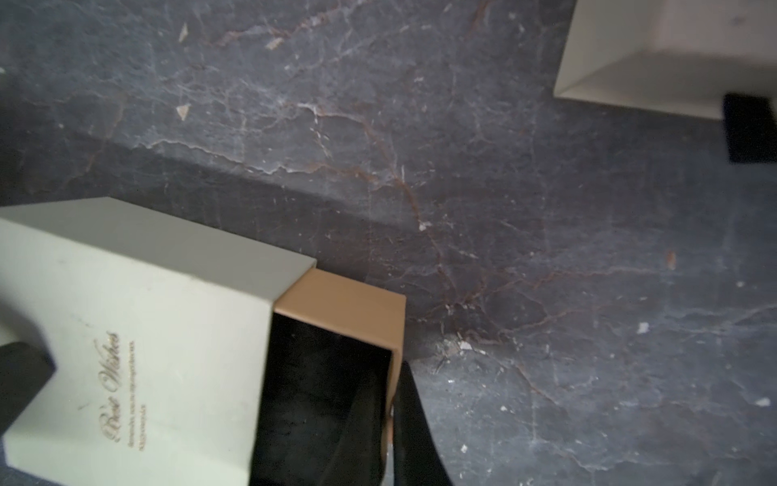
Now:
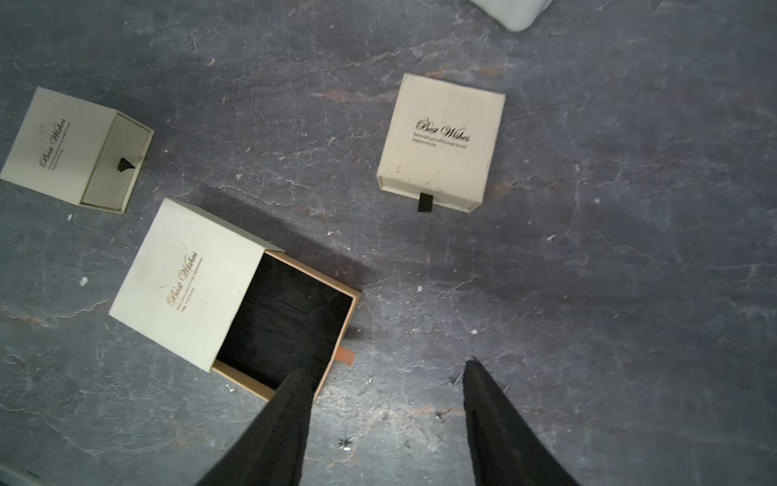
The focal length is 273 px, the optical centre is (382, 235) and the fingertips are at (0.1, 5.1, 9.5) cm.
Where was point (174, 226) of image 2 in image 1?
[37, 277]
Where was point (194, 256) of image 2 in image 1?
[114, 341]
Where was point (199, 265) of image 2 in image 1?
[133, 357]
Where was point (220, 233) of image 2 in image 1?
[147, 281]
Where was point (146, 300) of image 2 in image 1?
[62, 434]
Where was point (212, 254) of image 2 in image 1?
[149, 333]
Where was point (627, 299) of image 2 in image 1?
out of view
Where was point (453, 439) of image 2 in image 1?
out of view
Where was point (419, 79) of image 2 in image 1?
out of view
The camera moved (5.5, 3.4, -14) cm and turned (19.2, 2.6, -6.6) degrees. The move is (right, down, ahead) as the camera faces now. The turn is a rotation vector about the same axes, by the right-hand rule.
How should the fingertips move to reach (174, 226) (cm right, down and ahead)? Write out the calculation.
In image 1: (37, 277)
Lens distortion: small
Without the rotation = (37, 277) rotated by (-19.2, -2.6, 6.6) degrees = (-41, 336)
Shift in x = -41 - 174 = -215 px
Pixels from centre = -41 - 382 = -423 px
Depth = (focal length * move right - pixels from centre * move ahead) / shift = (273 * 5.5 - (-423) * (-14)) / (-215) = (1501.5 - 5922) / (-215) = -4420.5 / (-215) = 20.6 cm
Right of the camera = (x - centre x) * depth / focal length = (174 - 382) * 20.6 / 273 = -15.7 cm
Down from the camera = (y - centre y) * depth / focal length = (226 - 235) * 20.6 / 273 = -0.7 cm
From the fingertips = (right, down, depth) - fingertips = (-15.7, -0.7, 20.6) - (0.1, 5.1, 9.5) = (-15.8, -5.8, 11.1) cm
Between the fingers? no
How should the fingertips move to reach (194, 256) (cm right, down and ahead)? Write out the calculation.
In image 1: (114, 341)
Lens distortion: small
Without the rotation = (114, 341) rotated by (-19.2, -2.6, 6.6) degrees = (9, 432)
Shift in x = 9 - 194 = -185 px
Pixels from centre = 9 - 382 = -373 px
Depth = (focal length * move right - pixels from centre * move ahead) / shift = (273 * 5.5 - (-373) * (-14)) / (-185) = (1501.5 - 5222) / (-185) = -3720.5 / (-185) = 20.1 cm
Right of the camera = (x - centre x) * depth / focal length = (194 - 382) * 20.1 / 273 = -13.8 cm
Down from the camera = (y - centre y) * depth / focal length = (256 - 235) * 20.1 / 273 = 1.5 cm
From the fingertips = (right, down, depth) - fingertips = (-13.8, 1.5, 20.1) - (0.1, 5.1, 9.5) = (-13.9, -3.6, 10.6) cm
Between the fingers? no
